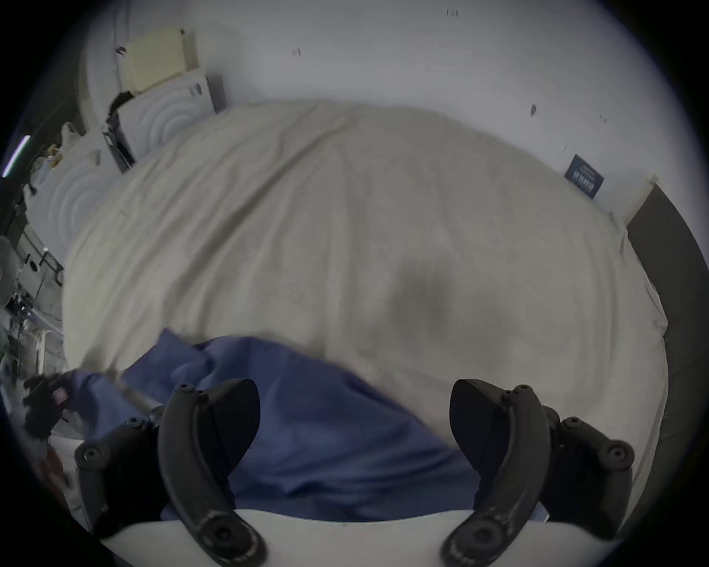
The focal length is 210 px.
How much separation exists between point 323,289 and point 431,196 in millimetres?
175

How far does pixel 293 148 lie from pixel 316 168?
9.1 cm

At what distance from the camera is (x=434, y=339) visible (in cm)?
14.9

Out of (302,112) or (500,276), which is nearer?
(500,276)

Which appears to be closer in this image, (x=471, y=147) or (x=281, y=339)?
(x=281, y=339)

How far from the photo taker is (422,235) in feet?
0.654

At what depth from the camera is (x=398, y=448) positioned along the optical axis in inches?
4.27

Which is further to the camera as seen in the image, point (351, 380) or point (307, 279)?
point (307, 279)

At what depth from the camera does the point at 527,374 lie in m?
0.130

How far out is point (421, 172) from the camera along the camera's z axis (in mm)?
261

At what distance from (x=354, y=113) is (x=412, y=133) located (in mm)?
182

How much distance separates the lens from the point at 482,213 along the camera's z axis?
22.3 centimetres

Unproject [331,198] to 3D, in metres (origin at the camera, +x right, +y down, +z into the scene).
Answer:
(-0.026, -0.097, 0.224)

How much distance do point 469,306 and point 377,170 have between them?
0.208 m

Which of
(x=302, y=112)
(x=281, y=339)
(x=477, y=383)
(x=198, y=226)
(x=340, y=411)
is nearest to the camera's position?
(x=477, y=383)

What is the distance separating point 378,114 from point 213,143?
421mm

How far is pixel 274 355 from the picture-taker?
0.138 metres

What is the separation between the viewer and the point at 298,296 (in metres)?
0.164

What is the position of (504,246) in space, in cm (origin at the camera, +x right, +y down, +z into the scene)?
(17.0, -4.2, 19.7)

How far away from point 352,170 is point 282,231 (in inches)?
5.29

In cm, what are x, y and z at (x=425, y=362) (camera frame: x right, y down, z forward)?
(5.2, 5.7, 14.1)

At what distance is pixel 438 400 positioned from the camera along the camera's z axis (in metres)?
0.127

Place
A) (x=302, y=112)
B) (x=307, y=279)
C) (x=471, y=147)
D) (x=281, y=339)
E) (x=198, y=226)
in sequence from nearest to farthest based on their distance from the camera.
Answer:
(x=281, y=339) < (x=307, y=279) < (x=198, y=226) < (x=471, y=147) < (x=302, y=112)
